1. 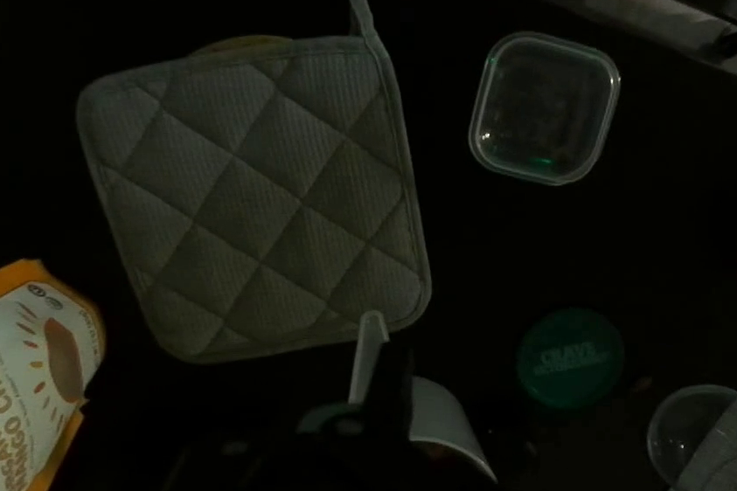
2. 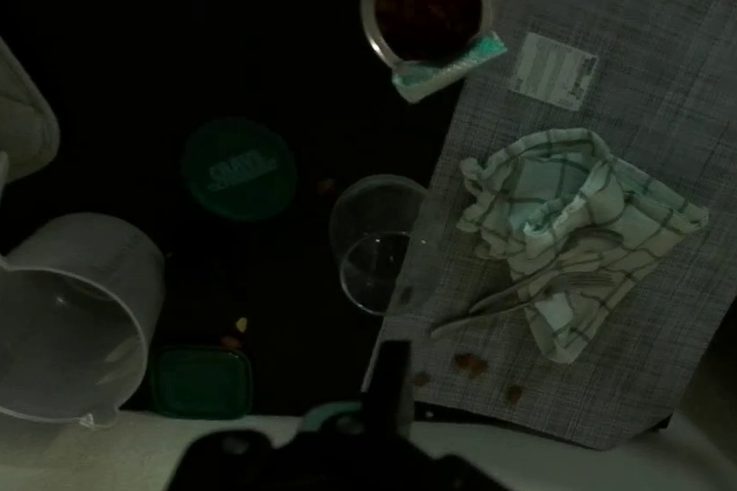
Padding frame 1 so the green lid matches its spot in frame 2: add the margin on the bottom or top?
bottom

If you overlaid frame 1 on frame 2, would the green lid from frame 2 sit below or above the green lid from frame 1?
above

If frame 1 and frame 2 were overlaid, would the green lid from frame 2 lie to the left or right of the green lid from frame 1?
left

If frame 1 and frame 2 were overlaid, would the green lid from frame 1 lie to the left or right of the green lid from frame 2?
right

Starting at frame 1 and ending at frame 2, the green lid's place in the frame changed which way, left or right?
left

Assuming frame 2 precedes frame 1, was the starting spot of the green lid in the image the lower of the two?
no

